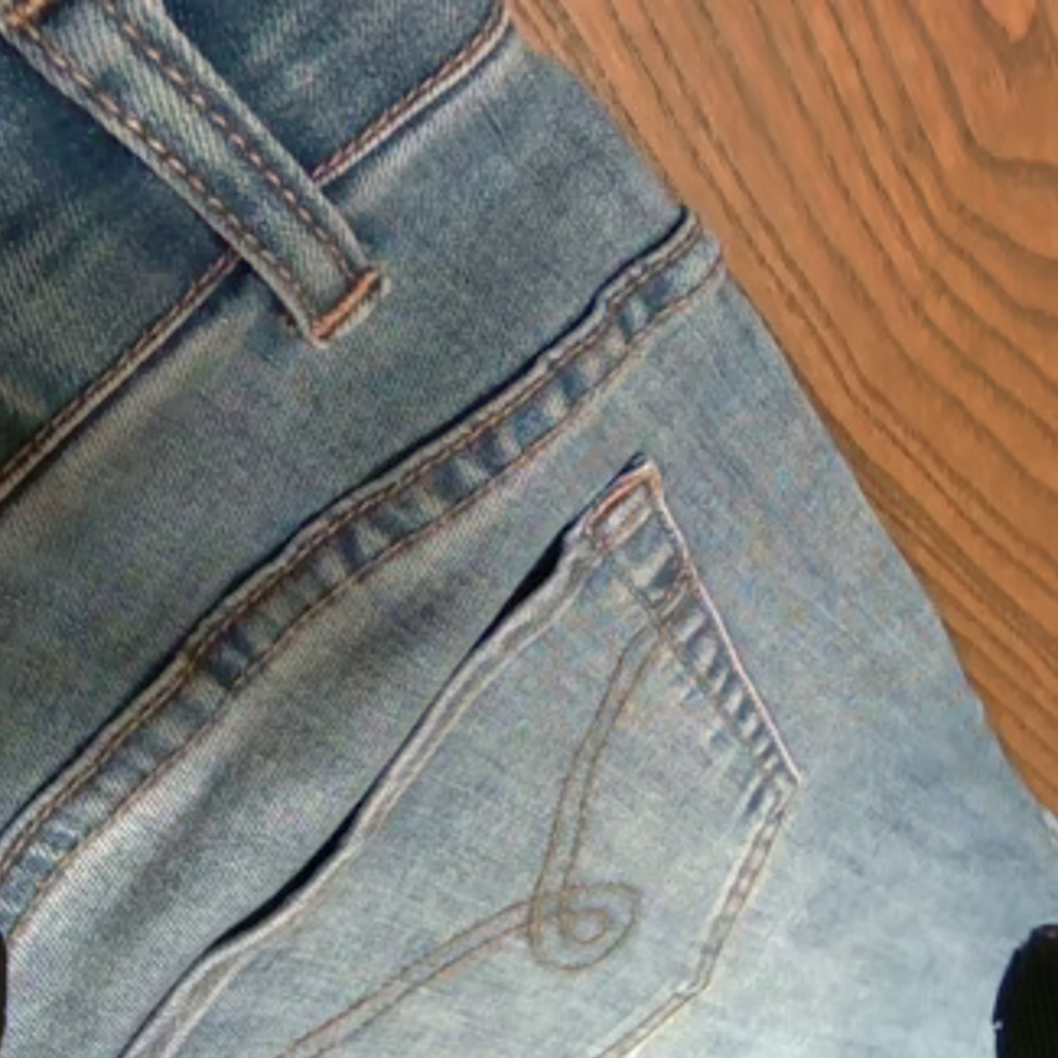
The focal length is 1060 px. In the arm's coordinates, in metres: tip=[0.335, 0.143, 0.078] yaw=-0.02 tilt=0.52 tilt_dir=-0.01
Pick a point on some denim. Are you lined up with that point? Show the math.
Denim: at (174, 542)
Spot straight below the gripper: (225, 597)
Offset right in the image ~ -0.006 m
Offset up in the image ~ 0.010 m
Image right, in the arm's axes = (cos(yaw), sin(yaw)) = (cos(-0.02), sin(-0.02)) = (1.000, -0.020)
Image up, in the arm's axes = (-sin(yaw), cos(yaw)) = (0.020, 1.000)
Move = offset right * image right + offset up * image up = -0.006 * (1.000, -0.020) + 0.010 * (0.020, 1.000) = (-0.006, 0.010) m
New position = tip + move = (0.335, 0.143) + (-0.006, 0.010) = (0.329, 0.153) m
Distance to move = sqrt((-0.006)**2 + 0.010**2) = 0.012 m
Lined up (within 0.02 m)? 0.012 < 0.02, so yes
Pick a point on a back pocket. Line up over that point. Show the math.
Back pocket: at (493, 942)
Spot straight below the gripper: (225, 597)
Offset right in the image ~ 0.045 m
Offset up in the image ~ -0.087 m
Image right, in the arm's axes = (cos(yaw), sin(yaw)) = (cos(-0.02), sin(-0.02)) = (1.000, -0.020)
Image up, in the arm's axes = (-sin(yaw), cos(yaw)) = (0.020, 1.000)
Move = offset right * image right + offset up * image up = 0.045 * (1.000, -0.020) + (-0.087) * (0.020, 1.000) = (0.043, -0.088) m
New position = tip + move = (0.335, 0.143) + (0.043, -0.088) = (0.378, 0.055) m
Distance to move = sqrt(0.043**2 + (-0.088)**2) = 0.098 m
Lined up before moving (within 0.02 m)? 0.098 >= 0.02, so no
